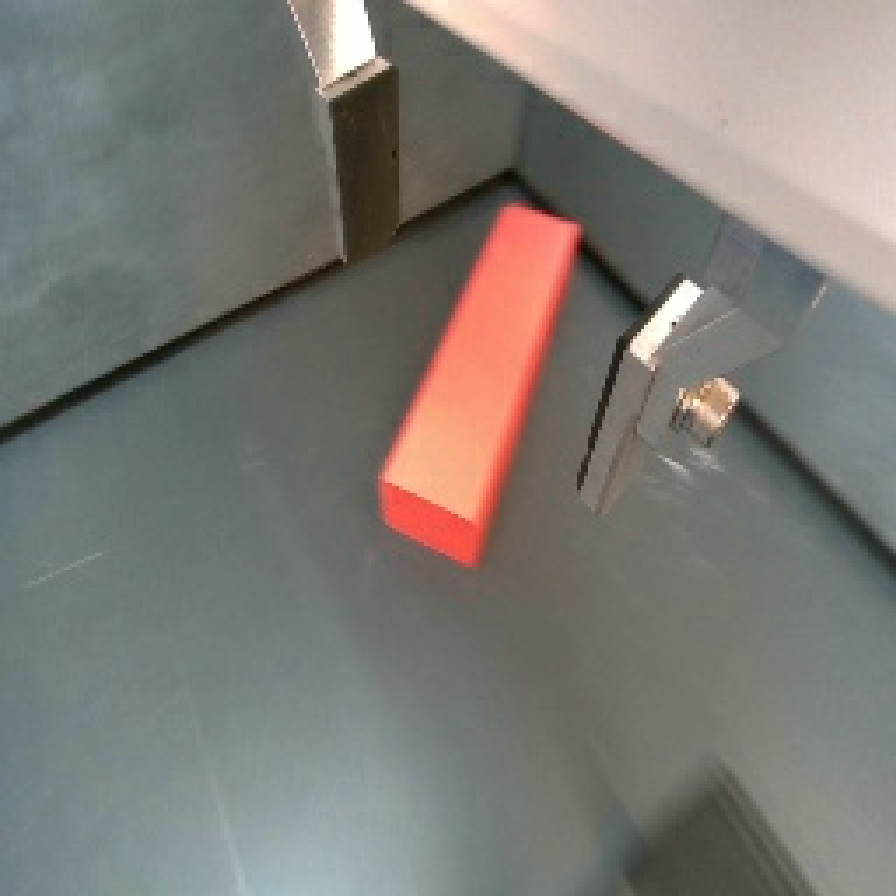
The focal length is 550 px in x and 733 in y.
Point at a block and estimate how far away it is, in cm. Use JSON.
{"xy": [446, 467], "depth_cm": 21.3}
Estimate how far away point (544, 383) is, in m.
0.268
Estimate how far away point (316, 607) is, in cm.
21.4
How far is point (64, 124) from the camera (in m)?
0.246
